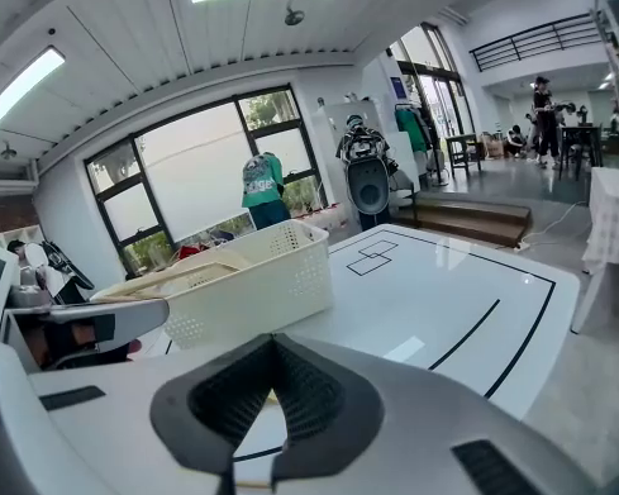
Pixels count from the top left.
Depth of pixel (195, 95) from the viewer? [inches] Roughly 75.5 in from the viewpoint.
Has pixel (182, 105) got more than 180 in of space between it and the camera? Nope.
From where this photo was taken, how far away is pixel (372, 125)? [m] It's roughly 2.486 m from the lens.
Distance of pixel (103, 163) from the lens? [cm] It's about 177.7 cm away.
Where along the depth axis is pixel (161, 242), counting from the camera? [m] The depth is 2.440 m.
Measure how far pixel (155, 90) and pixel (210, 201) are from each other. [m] Approximately 1.842 m.
